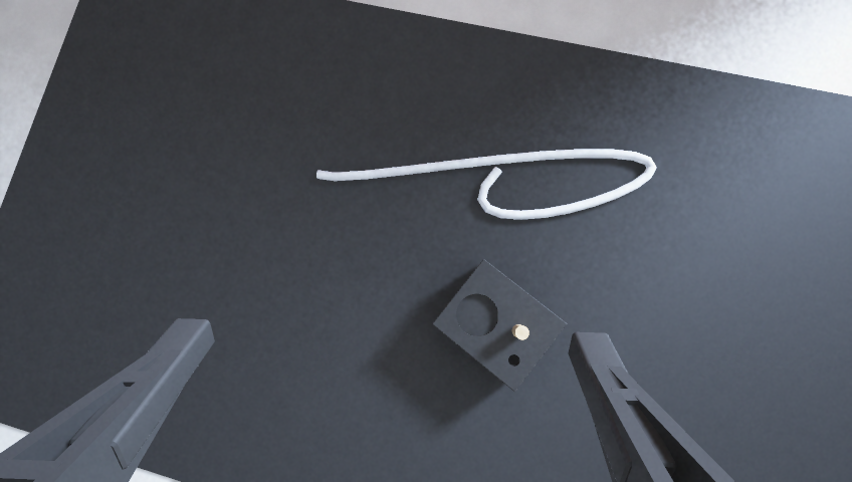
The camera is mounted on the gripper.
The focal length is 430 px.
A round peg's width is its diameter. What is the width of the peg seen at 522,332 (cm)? 0.8
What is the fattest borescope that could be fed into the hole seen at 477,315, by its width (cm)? 2.6
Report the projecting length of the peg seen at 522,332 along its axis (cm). 1.5
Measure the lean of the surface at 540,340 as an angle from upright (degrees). 90
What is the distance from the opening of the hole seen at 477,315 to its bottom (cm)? 0.4
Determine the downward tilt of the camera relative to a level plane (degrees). 81
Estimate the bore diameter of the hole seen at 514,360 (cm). 0.7
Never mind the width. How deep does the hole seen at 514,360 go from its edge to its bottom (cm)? 0.6
